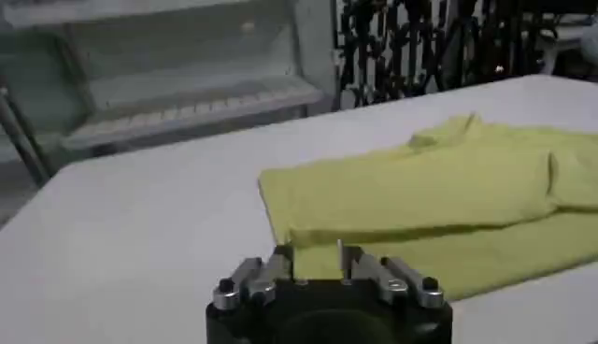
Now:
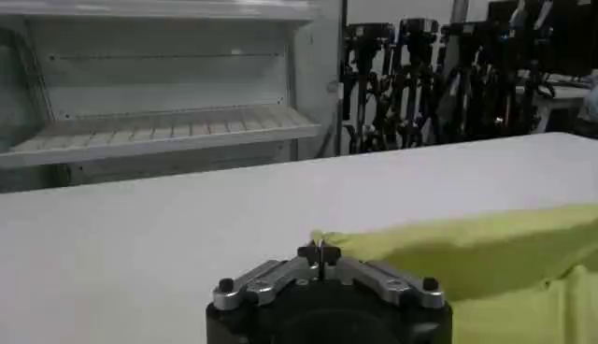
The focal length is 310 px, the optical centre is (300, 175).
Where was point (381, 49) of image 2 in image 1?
[377, 11]
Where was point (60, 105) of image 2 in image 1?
[100, 95]
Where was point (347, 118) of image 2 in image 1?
[351, 81]
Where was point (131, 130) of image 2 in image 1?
[161, 110]
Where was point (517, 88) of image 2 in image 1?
[522, 34]
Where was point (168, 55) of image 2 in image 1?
[184, 40]
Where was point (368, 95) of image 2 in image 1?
[368, 58]
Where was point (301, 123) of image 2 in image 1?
[306, 90]
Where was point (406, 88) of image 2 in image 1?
[406, 46]
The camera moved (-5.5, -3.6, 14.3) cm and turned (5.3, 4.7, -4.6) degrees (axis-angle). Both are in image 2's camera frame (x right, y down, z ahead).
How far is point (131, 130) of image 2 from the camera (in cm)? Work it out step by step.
In image 1: (161, 110)
Lens distortion: small
Without the rotation = (161, 110) rotated by (-5.3, -4.7, 4.6) degrees = (137, 125)
Shift in x = 137 - 131 = 6 px, too small to triangulate
Depth by eye ≈ 99.6 cm
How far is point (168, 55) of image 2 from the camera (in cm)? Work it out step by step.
In image 1: (184, 40)
Lens distortion: small
Without the rotation = (184, 40) rotated by (-5.3, -4.7, 4.6) degrees = (169, 59)
Shift in y = 59 - 55 = 4 px, too small to triangulate
Depth by eye ≈ 114.9 cm
